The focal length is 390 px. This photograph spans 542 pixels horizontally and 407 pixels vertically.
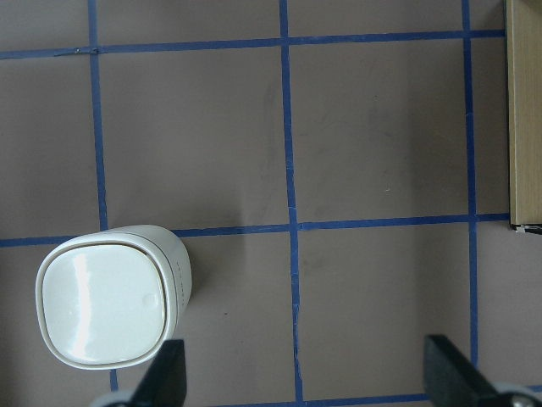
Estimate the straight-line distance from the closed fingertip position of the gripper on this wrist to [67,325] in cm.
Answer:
30.7

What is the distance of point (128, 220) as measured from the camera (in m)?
0.505

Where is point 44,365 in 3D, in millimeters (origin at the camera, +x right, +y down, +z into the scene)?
(-307, 218, 515)

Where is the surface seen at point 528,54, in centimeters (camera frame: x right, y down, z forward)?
(31.9, -18.5, 49.3)

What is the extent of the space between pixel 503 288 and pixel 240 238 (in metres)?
0.357

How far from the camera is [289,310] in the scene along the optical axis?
0.517 metres

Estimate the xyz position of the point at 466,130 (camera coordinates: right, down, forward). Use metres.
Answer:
(0.247, -0.092, 0.509)

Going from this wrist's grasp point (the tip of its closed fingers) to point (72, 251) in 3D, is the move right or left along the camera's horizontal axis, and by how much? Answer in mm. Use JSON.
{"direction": "left", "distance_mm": 202}

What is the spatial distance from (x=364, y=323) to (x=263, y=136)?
0.280m

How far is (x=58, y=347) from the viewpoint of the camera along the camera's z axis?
1.237 ft

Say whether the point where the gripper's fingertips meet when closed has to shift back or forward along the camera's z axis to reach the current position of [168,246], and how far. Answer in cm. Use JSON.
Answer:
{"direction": "forward", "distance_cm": 27.6}

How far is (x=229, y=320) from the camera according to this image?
0.515 meters

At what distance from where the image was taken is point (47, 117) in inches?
19.43

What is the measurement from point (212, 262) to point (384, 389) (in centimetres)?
28.8

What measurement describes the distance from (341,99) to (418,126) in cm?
10.6

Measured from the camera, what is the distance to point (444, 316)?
0.522 meters

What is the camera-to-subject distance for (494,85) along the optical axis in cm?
50.6

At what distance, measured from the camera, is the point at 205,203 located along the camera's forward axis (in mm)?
506

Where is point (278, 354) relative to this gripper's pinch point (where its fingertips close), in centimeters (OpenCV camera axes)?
(-0.8, 14.3, 36.0)

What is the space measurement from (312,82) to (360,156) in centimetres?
11.3

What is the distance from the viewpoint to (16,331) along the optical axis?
511 mm

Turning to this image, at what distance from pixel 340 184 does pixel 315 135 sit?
0.072 metres
